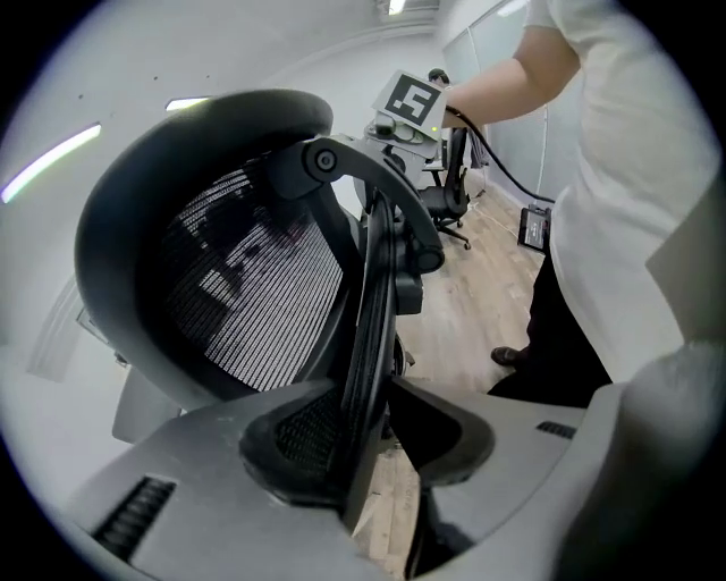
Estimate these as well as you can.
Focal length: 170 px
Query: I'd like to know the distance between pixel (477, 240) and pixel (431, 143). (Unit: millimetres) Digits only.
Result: 1735
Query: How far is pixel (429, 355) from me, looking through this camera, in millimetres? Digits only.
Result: 1070
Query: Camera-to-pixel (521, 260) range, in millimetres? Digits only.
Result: 1187
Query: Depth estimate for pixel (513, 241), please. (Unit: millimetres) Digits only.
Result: 1331
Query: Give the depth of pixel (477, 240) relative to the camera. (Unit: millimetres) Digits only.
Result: 1522
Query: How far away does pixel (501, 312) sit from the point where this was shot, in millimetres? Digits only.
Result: 1034
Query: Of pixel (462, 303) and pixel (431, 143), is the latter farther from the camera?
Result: no
